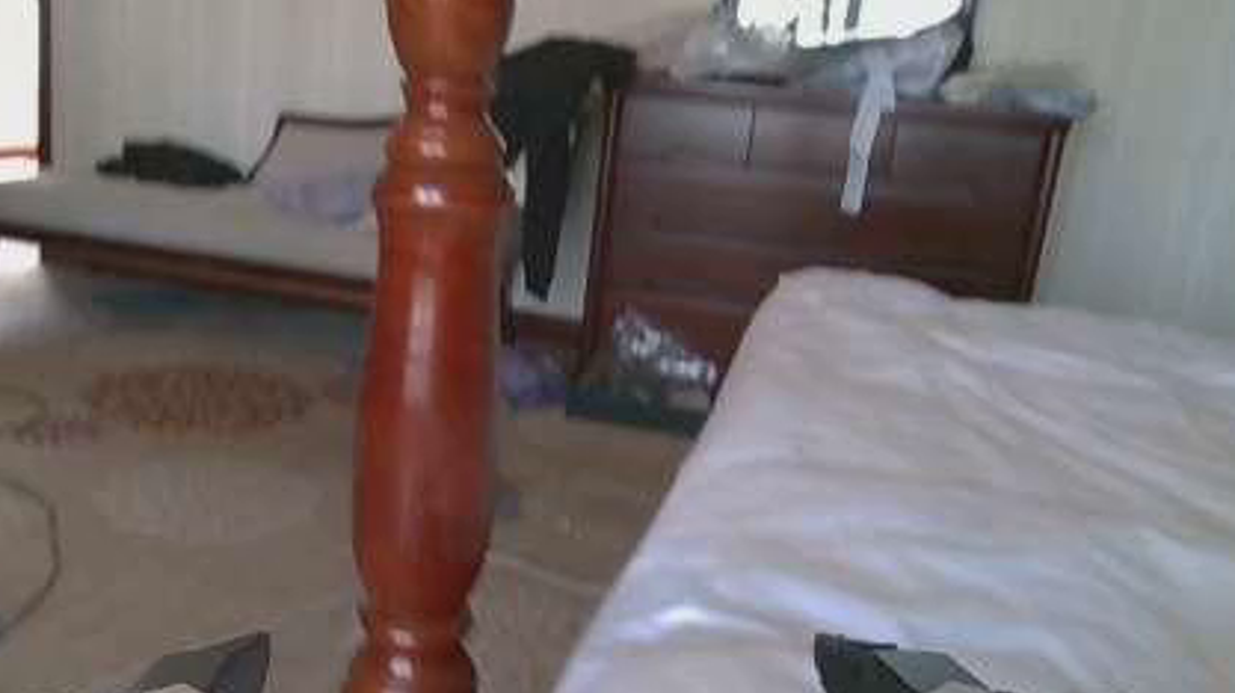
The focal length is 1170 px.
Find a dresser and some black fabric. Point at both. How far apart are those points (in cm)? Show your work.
Dresser: pixel (724, 173), depth ≈ 313.1 cm
Black fabric: pixel (164, 164), depth ≈ 389.5 cm
Difference in the image plane ≈ 171.5 cm
Depth difference = 389.5 - 313.1 = 76.4 cm
Distance = √(difference in the image plane² + depth difference²) = √(171.5² + 76.4²) = 187.7 cm
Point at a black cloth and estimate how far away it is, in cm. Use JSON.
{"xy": [546, 78], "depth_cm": 290.0}
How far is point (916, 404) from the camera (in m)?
1.099
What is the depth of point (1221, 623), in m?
0.687
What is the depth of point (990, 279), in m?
2.980
